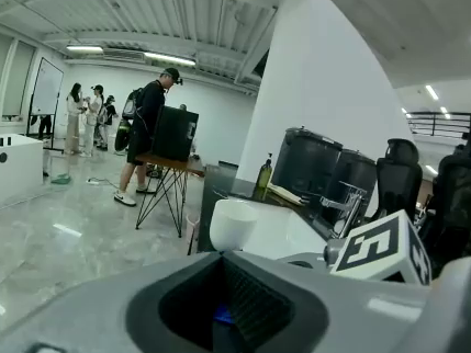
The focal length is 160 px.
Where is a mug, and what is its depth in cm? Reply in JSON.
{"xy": [238, 221], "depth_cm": 26.7}
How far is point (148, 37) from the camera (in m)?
2.867
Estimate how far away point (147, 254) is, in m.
1.309
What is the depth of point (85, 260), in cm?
100.3
